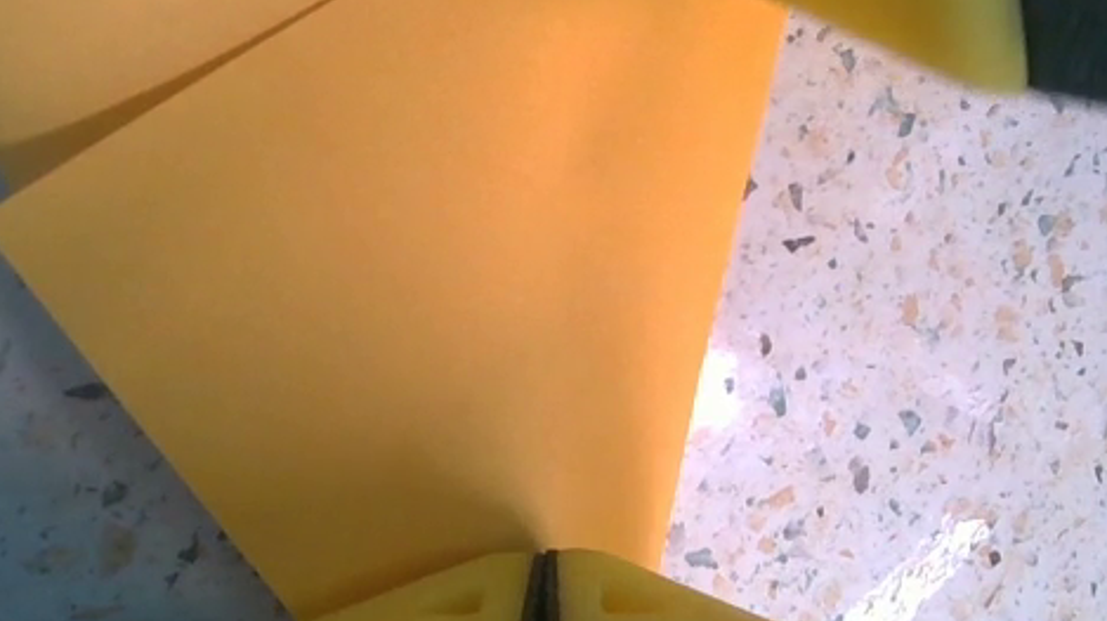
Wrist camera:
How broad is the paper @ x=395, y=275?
Probably around 6.7 cm.
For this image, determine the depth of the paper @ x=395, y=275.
Roughly 8.3 cm.
